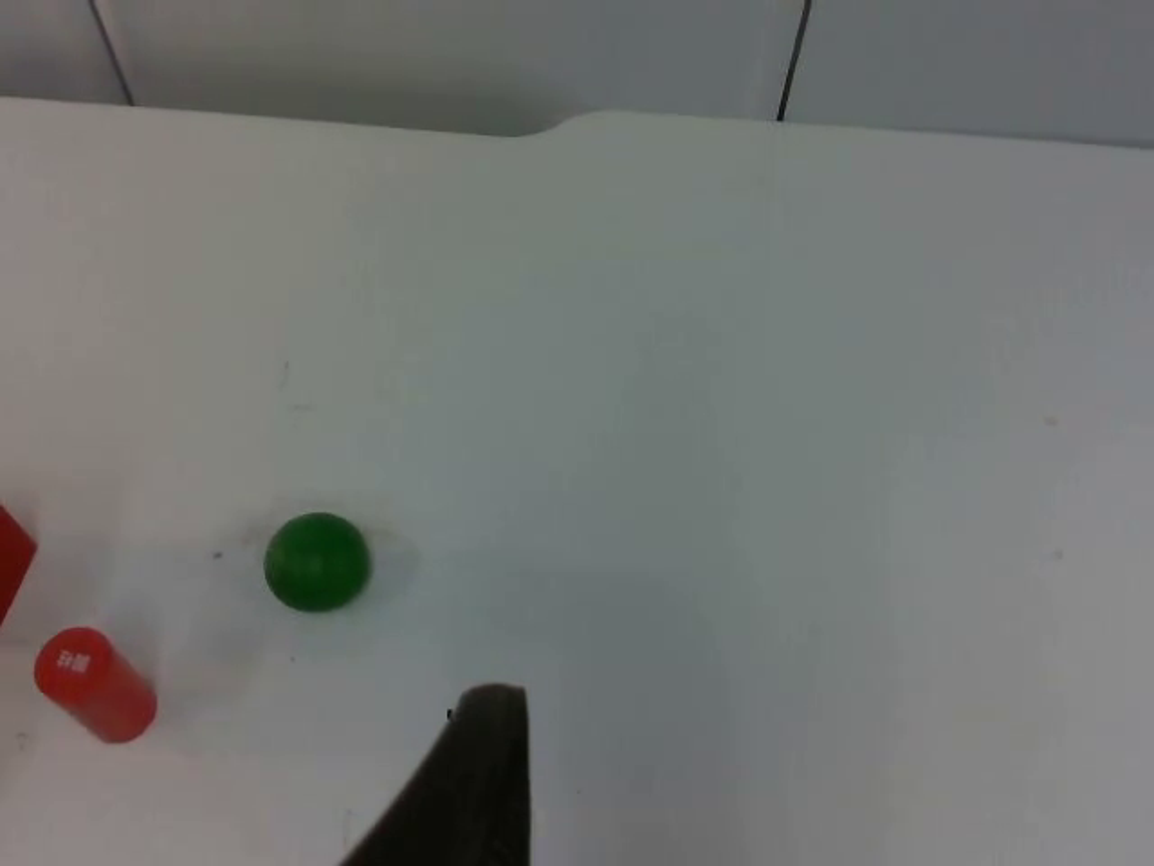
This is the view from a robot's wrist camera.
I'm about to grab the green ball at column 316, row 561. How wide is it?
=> roughly 4.5 cm
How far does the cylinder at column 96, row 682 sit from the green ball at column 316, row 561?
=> roughly 9.5 cm
